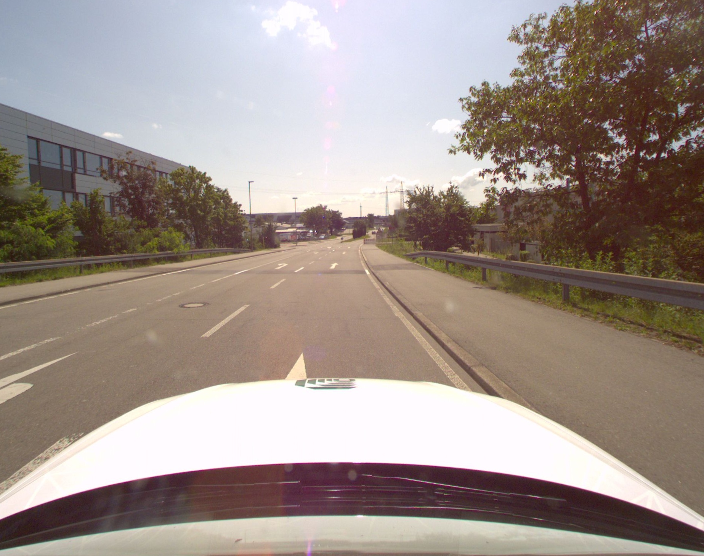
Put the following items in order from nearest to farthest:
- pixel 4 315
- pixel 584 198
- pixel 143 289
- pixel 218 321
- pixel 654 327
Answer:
1. pixel 654 327
2. pixel 218 321
3. pixel 4 315
4. pixel 143 289
5. pixel 584 198

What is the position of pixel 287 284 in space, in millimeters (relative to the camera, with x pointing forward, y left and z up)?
(12632, 2252, -190)

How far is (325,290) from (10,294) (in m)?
8.82

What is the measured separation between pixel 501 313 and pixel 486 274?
508 cm

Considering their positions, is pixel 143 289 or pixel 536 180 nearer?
pixel 143 289

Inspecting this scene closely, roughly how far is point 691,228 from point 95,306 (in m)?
13.6

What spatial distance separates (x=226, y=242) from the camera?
138ft

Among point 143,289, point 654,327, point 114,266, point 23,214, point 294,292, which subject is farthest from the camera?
point 114,266

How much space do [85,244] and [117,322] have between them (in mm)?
17668

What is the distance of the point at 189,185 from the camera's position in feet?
107

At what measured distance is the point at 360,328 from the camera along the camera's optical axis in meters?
6.38

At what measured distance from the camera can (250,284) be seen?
41.0 feet

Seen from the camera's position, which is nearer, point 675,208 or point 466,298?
point 466,298

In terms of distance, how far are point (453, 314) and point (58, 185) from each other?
39527mm

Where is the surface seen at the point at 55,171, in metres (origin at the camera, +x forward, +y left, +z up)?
(31.20, 27.60, 9.69)

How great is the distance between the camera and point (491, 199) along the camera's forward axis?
13.5 metres

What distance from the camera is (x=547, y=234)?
14050mm

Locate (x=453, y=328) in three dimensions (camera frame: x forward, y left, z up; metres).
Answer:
(6.09, -1.57, -0.75)

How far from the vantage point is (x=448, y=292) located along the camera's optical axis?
9.45 meters

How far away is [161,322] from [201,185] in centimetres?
2834

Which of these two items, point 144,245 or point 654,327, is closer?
point 654,327

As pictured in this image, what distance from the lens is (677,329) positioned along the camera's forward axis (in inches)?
208

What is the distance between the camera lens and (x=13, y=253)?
41.9 feet
